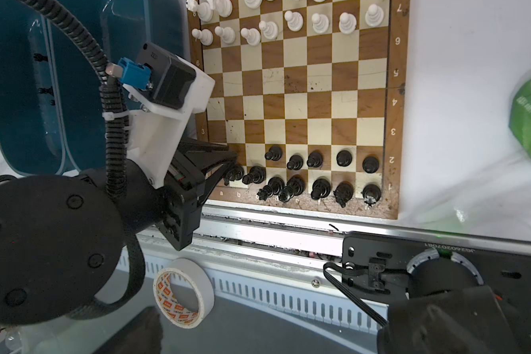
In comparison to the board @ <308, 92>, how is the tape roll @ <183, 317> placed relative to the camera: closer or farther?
farther
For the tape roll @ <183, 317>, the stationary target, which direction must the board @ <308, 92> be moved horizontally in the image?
left
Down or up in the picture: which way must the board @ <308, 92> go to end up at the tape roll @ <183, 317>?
down
